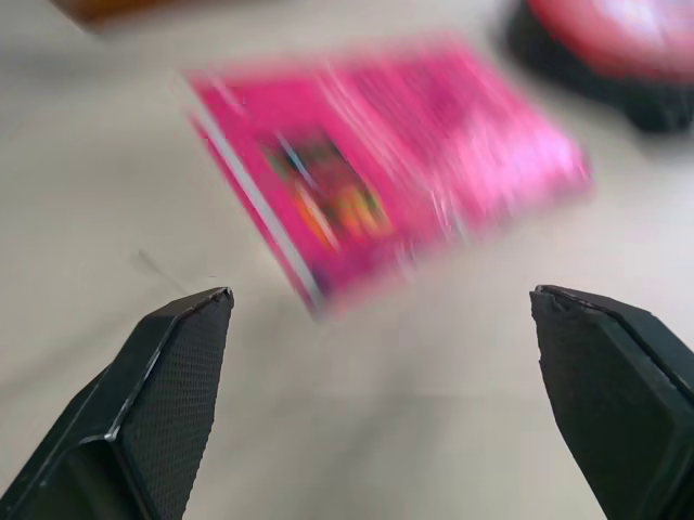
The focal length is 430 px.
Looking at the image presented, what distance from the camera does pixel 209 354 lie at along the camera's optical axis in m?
0.09

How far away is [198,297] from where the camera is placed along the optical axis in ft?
0.31

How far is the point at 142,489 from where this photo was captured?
6.0cm

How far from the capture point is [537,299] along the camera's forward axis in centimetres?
9.7

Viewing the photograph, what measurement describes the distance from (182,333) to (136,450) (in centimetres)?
2.0

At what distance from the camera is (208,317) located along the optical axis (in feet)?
0.29

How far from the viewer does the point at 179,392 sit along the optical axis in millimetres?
71

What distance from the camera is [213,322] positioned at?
91 mm

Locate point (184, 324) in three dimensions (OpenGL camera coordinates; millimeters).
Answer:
(-28, -11, -75)

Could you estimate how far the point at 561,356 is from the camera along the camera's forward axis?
0.09 m

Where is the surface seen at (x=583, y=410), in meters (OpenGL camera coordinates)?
(0.044, -0.027, -0.076)

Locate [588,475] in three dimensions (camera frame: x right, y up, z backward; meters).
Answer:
(0.044, -0.038, -0.074)

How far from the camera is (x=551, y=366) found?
0.294 feet

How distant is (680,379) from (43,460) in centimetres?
8.7
